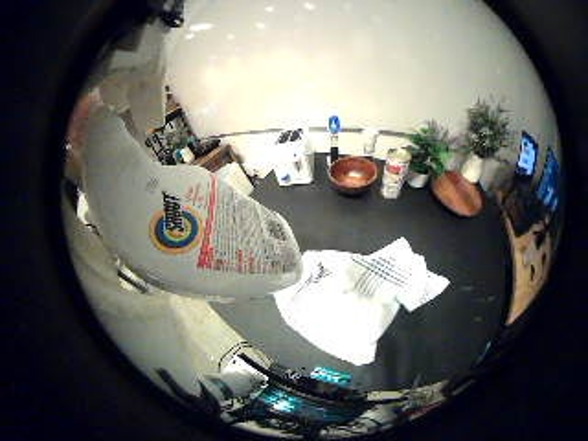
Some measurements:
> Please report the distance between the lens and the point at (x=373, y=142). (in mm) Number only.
502
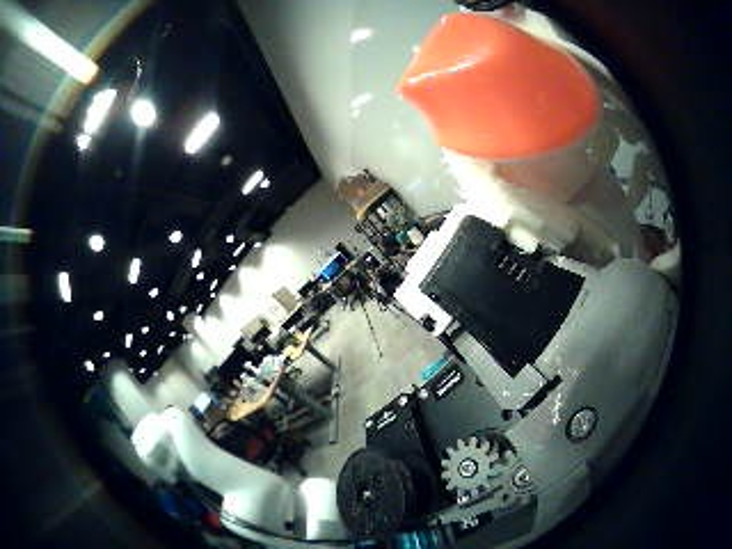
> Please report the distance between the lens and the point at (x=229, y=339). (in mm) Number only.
5552
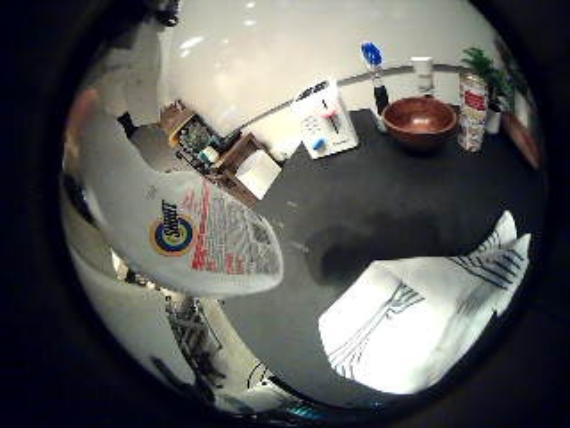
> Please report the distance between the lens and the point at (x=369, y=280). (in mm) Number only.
165
